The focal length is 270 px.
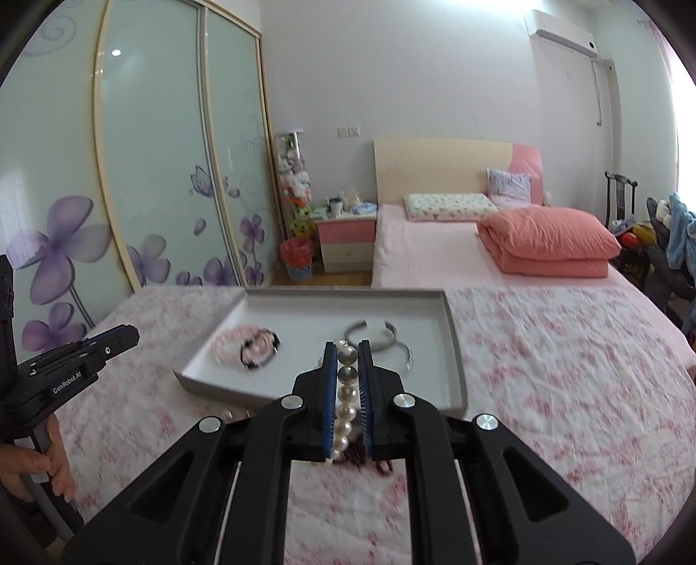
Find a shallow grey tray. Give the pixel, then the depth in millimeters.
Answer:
(454,347), 282 millimeters

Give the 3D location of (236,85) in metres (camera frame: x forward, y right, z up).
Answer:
(1.448, -0.812, 1.442)

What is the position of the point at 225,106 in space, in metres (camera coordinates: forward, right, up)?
(1.384, -0.819, 1.181)

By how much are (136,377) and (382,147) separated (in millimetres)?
2134

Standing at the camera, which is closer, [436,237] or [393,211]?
[436,237]

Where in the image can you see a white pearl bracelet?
(346,391)

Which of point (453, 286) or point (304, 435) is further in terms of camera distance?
point (453, 286)

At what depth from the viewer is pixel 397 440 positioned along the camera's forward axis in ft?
0.202

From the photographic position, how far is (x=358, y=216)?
76.87 inches

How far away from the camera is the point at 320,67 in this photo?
5.607ft

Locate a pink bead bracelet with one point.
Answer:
(230, 345)

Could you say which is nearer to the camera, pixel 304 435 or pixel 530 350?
pixel 304 435

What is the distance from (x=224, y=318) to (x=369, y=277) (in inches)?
67.27

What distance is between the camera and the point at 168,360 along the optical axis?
0.331m

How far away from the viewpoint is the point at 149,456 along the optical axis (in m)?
0.185

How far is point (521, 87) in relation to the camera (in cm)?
148.9

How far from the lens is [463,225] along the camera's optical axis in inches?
63.35

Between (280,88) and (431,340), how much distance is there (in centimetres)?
240.8

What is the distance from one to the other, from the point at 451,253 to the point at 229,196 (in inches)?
54.33

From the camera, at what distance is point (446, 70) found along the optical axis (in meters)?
1.575
